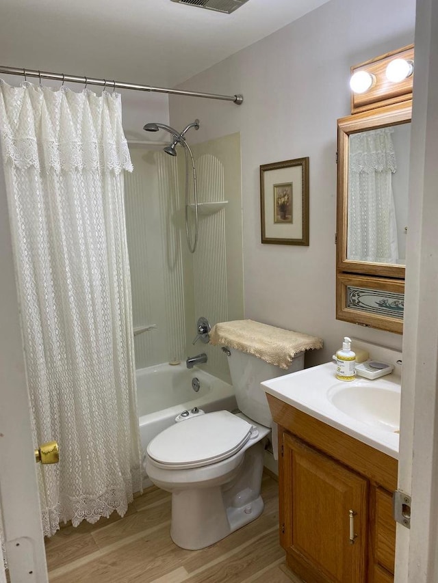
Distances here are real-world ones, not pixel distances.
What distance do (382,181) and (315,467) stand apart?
3.66ft

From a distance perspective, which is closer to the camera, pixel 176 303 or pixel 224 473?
pixel 224 473

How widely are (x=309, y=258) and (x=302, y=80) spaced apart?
0.83 meters

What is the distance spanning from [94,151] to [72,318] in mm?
778

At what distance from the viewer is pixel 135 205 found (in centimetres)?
303

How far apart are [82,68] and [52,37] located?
0.42 m

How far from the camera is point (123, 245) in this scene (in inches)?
85.9

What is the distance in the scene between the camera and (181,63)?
2617 millimetres

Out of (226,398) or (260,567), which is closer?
(260,567)

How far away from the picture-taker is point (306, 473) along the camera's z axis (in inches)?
66.0

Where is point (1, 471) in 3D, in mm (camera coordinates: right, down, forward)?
(-322, 267, 658)

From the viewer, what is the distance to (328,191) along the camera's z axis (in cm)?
201

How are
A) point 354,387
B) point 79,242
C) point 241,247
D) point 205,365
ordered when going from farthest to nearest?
point 205,365 → point 241,247 → point 79,242 → point 354,387

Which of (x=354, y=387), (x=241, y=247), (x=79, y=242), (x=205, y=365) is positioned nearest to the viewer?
(x=354, y=387)

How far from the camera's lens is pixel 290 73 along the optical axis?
83.5 inches

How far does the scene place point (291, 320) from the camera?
2.30m

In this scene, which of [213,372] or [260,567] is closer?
[260,567]

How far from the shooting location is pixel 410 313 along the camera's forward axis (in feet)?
2.54

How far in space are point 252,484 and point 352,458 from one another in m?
1.00

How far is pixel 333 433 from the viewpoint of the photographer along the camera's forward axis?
59.4 inches

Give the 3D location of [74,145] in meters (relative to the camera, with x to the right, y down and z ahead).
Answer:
(-0.65, -0.65, 1.98)

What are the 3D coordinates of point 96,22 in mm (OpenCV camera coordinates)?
(-567, -1251, 2062)

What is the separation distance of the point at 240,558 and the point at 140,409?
4.12 ft
